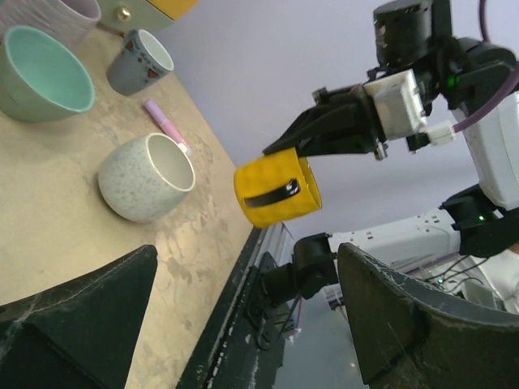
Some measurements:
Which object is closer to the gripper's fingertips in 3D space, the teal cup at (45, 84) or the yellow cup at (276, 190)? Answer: The yellow cup.
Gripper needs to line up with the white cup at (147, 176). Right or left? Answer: Left.
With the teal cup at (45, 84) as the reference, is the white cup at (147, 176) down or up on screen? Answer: Down.
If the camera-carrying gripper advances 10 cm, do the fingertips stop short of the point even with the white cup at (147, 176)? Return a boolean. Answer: True
